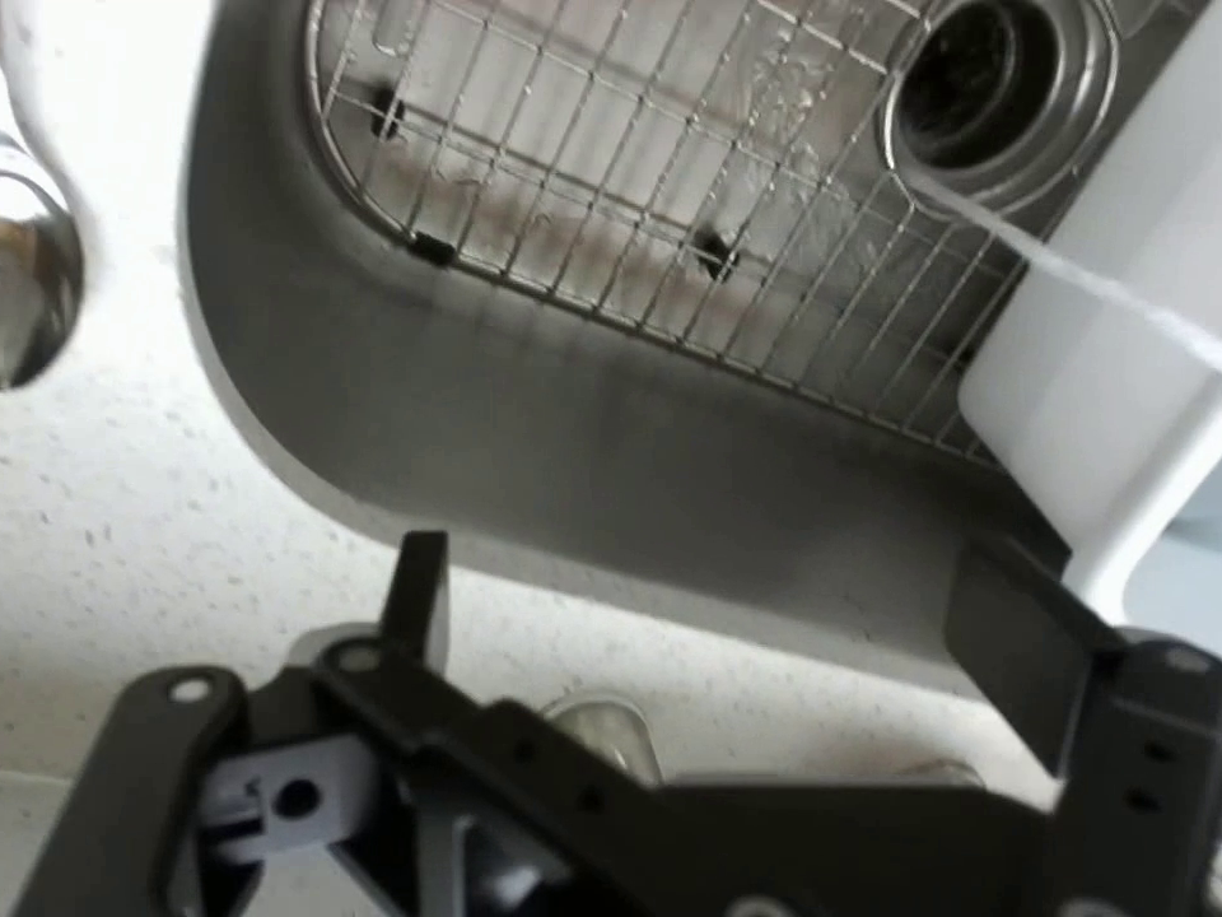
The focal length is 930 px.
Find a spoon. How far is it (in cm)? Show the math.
Pixel: (0, 233)
Opposite edges: (3, 59), (3, 389)
Span in the image = 389 - 59 = 330 px
Physical span: about 7.2 cm
Depth = focal length * physical span / span in the image = 930 * 7.2 / 330 = 20.3 cm
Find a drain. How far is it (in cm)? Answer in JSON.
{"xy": [1007, 61], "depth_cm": 49.2}
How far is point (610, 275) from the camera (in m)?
0.488
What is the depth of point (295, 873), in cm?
33.0
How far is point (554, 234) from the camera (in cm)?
47.1
